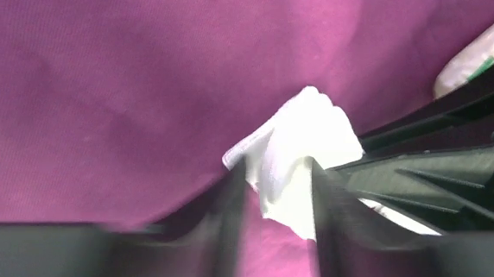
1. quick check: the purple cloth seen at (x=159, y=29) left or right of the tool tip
Left
